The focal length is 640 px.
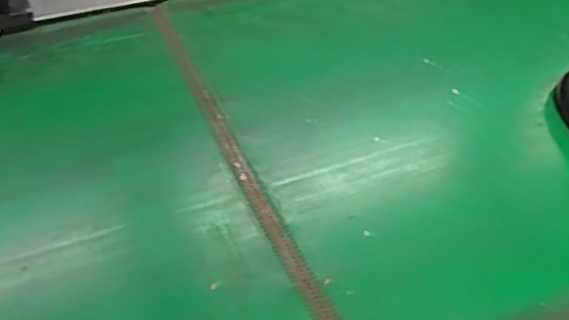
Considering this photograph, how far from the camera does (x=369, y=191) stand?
938mm

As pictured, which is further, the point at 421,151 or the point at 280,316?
the point at 421,151

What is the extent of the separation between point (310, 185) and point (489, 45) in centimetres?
49.6

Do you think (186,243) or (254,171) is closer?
(186,243)

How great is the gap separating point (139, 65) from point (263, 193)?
0.296m

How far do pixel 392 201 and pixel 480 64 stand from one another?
0.370 m

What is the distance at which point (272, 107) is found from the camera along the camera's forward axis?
1.011 meters

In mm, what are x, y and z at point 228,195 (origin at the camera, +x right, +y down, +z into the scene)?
(-79, 48, 891)

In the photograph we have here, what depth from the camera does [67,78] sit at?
97.4 centimetres

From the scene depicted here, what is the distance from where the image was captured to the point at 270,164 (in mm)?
937

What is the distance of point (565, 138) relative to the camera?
3.537ft

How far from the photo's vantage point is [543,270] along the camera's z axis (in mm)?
908

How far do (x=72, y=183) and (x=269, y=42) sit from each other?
0.417m

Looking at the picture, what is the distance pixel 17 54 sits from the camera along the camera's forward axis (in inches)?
38.98

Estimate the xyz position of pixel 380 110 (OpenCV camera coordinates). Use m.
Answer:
(0.145, -0.080, 1.043)

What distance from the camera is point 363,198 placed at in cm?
93.0

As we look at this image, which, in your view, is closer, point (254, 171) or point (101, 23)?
point (254, 171)

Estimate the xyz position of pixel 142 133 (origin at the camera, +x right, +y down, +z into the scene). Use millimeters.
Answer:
(-213, -40, 940)

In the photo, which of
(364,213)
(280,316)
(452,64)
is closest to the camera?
(280,316)

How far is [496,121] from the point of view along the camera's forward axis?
1080 millimetres

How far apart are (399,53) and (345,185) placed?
0.317 metres

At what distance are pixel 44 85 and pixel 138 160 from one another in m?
0.207

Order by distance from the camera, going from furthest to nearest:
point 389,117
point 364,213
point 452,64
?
point 452,64 → point 389,117 → point 364,213
